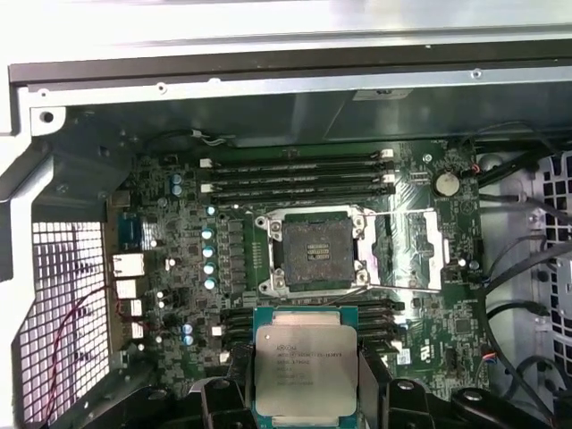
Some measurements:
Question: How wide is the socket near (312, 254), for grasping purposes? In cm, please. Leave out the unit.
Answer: 8.6

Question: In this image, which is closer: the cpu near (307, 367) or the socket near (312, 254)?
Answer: cpu

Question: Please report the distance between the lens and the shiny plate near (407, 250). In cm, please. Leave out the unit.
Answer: 30.3

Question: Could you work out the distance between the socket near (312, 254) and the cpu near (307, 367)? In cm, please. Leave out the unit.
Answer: 15.6

